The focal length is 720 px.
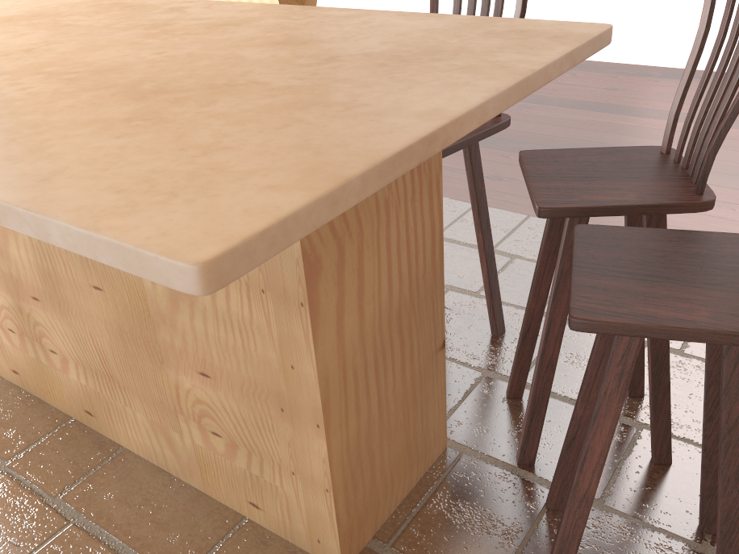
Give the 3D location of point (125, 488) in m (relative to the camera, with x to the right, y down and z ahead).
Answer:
(-0.74, 0.64, 2.16)

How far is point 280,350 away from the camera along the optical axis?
1.57 meters

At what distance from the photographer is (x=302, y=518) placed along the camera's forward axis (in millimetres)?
1848

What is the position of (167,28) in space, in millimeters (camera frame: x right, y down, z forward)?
(-505, -621, 1792)

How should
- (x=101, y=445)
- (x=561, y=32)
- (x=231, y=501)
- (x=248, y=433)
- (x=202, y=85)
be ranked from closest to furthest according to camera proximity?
(x=202, y=85)
(x=561, y=32)
(x=248, y=433)
(x=231, y=501)
(x=101, y=445)

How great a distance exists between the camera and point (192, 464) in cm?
209

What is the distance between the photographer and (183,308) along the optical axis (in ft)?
5.67

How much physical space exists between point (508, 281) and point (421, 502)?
128cm

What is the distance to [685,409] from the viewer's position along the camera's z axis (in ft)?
7.53

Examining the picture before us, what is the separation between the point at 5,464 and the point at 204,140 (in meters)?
1.76

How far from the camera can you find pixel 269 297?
4.95 ft

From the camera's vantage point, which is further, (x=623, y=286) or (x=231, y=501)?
(x=231, y=501)

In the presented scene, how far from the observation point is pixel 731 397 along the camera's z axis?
4.46 feet

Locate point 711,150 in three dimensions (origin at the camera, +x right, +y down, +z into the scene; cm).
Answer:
(78, -29, 163)

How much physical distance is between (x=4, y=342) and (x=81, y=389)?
43 centimetres

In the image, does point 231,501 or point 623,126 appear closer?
point 231,501

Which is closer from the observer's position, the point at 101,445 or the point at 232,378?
the point at 232,378

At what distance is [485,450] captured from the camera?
2197 millimetres

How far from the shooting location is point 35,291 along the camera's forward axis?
7.15 feet

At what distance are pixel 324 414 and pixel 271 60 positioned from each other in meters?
0.76

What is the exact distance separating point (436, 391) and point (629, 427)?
669 millimetres

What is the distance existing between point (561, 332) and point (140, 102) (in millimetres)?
1235

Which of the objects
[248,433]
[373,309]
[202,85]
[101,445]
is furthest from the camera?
[101,445]
